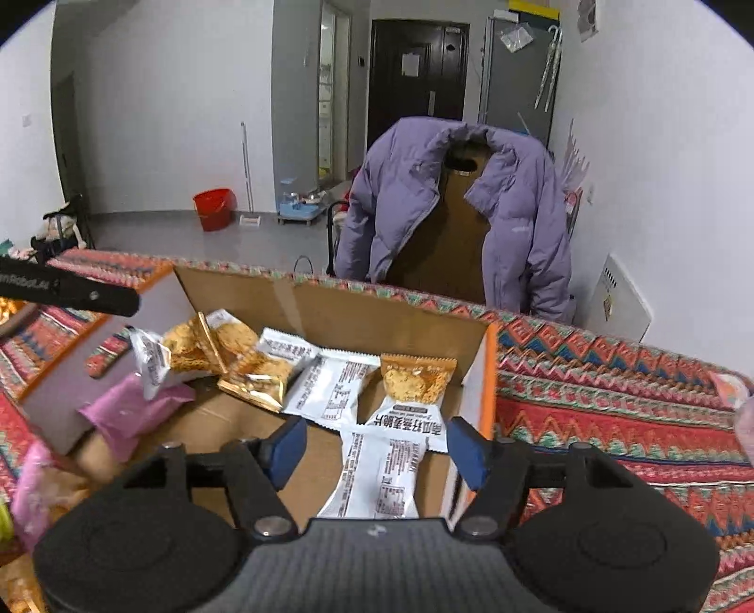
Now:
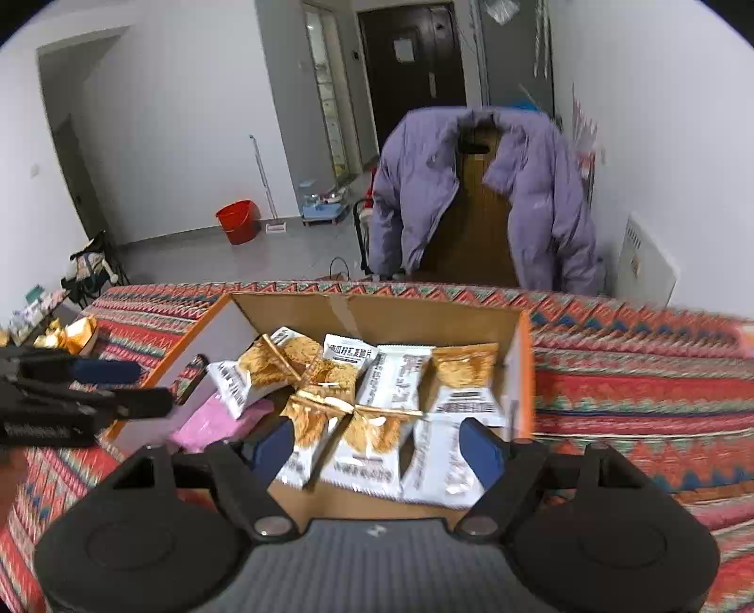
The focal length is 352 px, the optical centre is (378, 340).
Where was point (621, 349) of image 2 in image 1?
[593, 383]
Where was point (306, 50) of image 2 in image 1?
[314, 48]
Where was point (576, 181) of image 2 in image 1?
[561, 212]
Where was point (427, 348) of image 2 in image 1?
[375, 357]
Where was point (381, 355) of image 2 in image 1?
[321, 357]
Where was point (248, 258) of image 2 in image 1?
[216, 246]
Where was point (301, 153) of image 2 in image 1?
[288, 150]
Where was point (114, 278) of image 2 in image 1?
[82, 245]
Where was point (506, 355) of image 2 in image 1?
[464, 373]
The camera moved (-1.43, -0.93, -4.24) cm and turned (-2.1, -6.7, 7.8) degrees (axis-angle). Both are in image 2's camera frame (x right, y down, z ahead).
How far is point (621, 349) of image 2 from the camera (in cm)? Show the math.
Same point in image 1: (593, 383)
Lens distortion: too large to triangulate
Depth by eye ≈ 32.1 cm
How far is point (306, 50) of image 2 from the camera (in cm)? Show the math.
Same point in image 1: (314, 48)
Lens distortion: too large to triangulate
Depth by eye ≈ 224.0 cm
